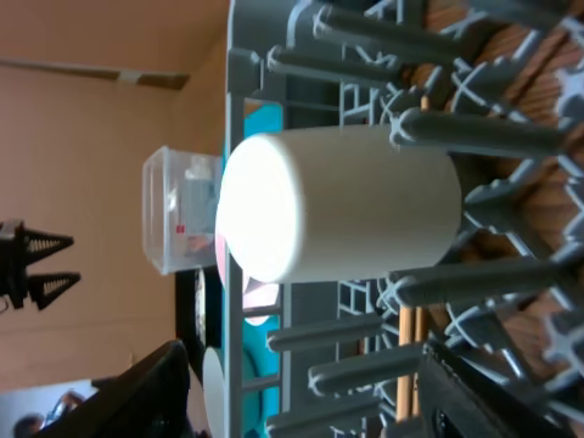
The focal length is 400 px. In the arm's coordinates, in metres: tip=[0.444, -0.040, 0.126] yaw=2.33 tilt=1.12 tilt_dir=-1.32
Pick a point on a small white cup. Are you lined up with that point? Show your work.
Small white cup: at (335, 208)
Spot straight below the gripper: (578, 311)
Offset right in the picture ≈ -0.035 m
Offset up in the picture ≈ 0.039 m
Picture right, in the arm's axes = (cos(yaw), sin(yaw)) = (cos(2.33), sin(2.33)) = (-0.688, 0.725)
Picture up, in the arm's axes = (-sin(yaw), cos(yaw)) = (-0.725, -0.688)
Move = offset right × picture right + offset up × picture up = -0.035 × (-0.688, 0.725) + 0.039 × (-0.725, -0.688) = (-0.004, -0.052) m
New position = tip + move = (0.444, -0.040) + (-0.004, -0.052) = (0.440, -0.092) m
Distance to move = √((-0.004)² + (-0.052)²) = 0.052 m
Lined up (within 0.02 m)? 0.052 ≥ 0.02, so no
